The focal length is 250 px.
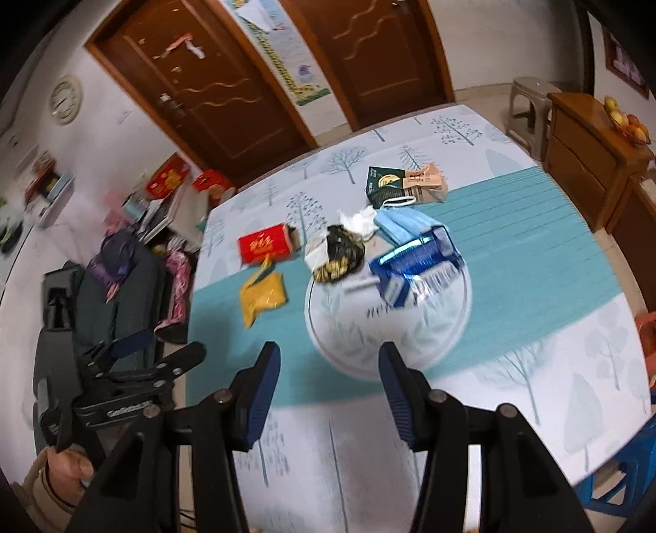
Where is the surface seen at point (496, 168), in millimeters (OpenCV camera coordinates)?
(253, -171, 290)

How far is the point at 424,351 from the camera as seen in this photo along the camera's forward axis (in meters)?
0.24

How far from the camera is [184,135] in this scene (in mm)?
1493

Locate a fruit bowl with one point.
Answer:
(627,121)

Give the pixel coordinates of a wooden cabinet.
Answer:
[582,144]

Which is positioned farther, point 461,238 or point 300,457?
point 461,238

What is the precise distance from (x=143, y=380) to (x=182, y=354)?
1.63 inches

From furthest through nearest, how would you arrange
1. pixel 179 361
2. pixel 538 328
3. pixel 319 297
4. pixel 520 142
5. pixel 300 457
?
1. pixel 520 142
2. pixel 319 297
3. pixel 300 457
4. pixel 538 328
5. pixel 179 361

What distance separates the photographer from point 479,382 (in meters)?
0.20

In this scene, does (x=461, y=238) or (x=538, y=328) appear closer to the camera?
(x=538, y=328)

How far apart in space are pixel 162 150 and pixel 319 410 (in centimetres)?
215.2

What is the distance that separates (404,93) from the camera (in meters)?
1.55

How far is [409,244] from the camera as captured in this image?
0.837 feet

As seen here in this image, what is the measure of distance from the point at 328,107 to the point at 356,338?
178.8cm

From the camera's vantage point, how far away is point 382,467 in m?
0.20

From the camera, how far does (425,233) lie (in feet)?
0.82

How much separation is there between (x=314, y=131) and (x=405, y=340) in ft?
6.07

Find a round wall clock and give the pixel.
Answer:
(66,101)

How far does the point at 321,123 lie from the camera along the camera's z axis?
1598 millimetres

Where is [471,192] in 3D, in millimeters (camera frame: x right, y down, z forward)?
(197, -124, 292)
